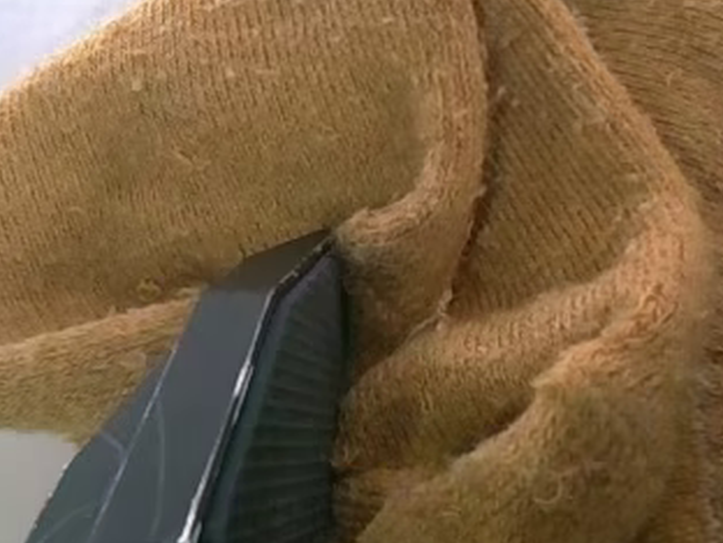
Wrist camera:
From the lens, the spot at pixel (483, 128) is about 94 millimetres away.
In this image, the depth of the spot at pixel (121, 61) is roughly 108 millimetres.
The estimated depth of the spot at pixel (45, 335) from the camera is 109 millimetres.
Looking through the camera, the spot at pixel (450, 140) is about 94 millimetres away.
The scene depth at the spot at pixel (689, 495) is 80 millimetres.
From where the picture was taken, the spot at pixel (358, 191) is about 103 millimetres away.
In the real scene, the spot at pixel (158, 509) and the spot at pixel (483, 128) are separated by 50 millimetres, point to point.
Straight-line distance, the spot at pixel (121, 61) to the spot at pixel (358, 191): 32 millimetres.
